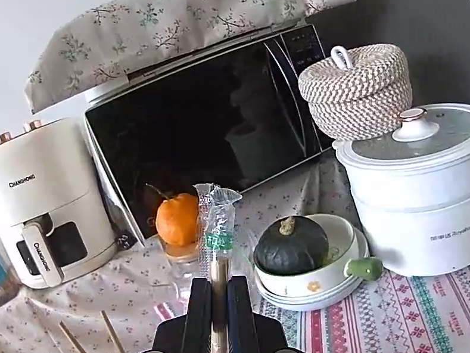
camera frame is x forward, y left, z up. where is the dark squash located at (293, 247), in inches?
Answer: (18.6, -3.7, -2.7)
